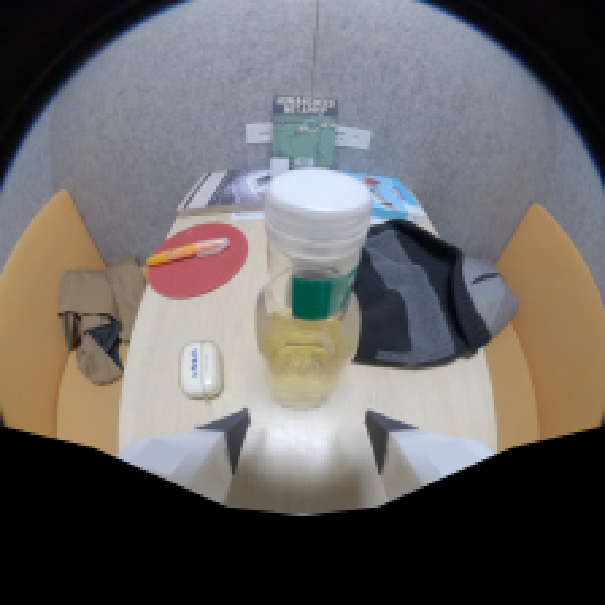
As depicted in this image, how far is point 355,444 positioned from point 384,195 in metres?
0.471

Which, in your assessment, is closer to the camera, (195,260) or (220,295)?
(220,295)

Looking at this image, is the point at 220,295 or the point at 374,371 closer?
the point at 374,371

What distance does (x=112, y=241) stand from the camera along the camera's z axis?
2.042 feet

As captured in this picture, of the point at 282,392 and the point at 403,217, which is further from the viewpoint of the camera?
the point at 403,217

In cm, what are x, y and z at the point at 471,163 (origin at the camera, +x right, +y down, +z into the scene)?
(48.3, -40.4, 44.3)

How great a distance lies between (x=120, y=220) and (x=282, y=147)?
0.578 meters

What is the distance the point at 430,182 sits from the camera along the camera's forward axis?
0.520 m

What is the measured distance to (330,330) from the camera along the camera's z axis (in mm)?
113

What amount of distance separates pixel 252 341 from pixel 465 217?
29.70 inches

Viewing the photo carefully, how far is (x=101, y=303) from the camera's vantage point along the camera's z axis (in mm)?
484

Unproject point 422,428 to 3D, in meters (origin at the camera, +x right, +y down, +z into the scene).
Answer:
(0.127, 0.131, 0.200)

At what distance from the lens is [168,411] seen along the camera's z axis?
0.199 m

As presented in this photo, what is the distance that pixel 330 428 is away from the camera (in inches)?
8.02

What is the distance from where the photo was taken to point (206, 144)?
17.39 inches

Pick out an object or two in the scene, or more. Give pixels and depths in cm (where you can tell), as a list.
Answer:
- dark jacket (419, 303): 27.0 cm
- white computer mouse (201, 368): 21.0 cm
- clear plastic bottle (311, 303)
- pale wooden table (419, 392): 22.6 cm

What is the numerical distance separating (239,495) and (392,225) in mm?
420

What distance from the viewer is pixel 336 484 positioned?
6.61 inches
